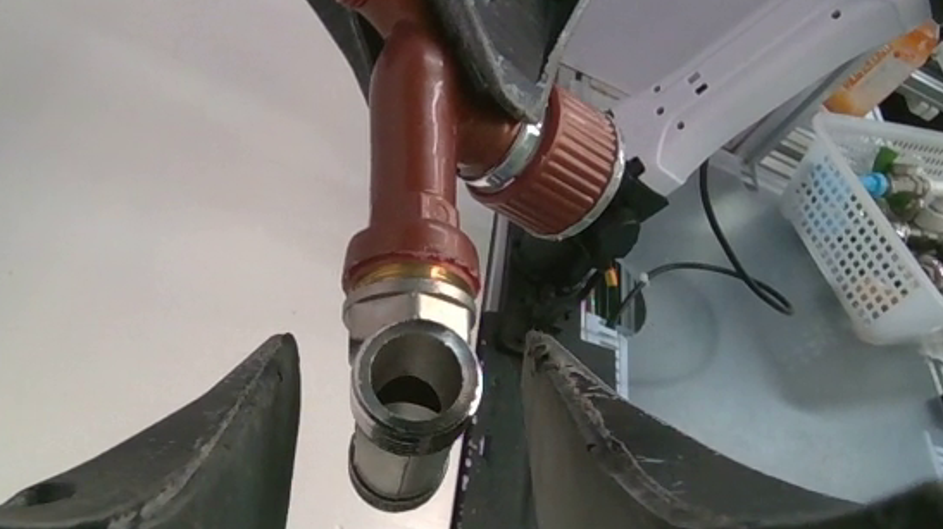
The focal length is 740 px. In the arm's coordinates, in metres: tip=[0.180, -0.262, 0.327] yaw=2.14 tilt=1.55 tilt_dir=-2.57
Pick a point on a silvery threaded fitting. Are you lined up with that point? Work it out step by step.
Silvery threaded fitting: at (412, 367)
Where the gripper would land if lowered vertically: (411, 350)
Gap right in the picture ≈ -0.006 m
Gap up in the picture ≈ -0.014 m
Picture right, in the arm's axes = (cos(yaw), sin(yaw)) = (cos(2.14), sin(2.14)) = (-0.539, 0.842)
Picture up, in the arm's axes = (-sin(yaw), cos(yaw)) = (-0.842, -0.539)
Move = gap right × picture right + gap up × picture up = -0.006 × (-0.539, 0.842) + (-0.014) × (-0.842, -0.539) = (0.015, 0.002) m
Goal = tip + move = (0.180, -0.262) + (0.015, 0.002) = (0.195, -0.260) m
Distance to move = √(0.015² + 0.002²) = 0.015 m
Lined up (within 0.02 m)? 0.015 < 0.02, so yes
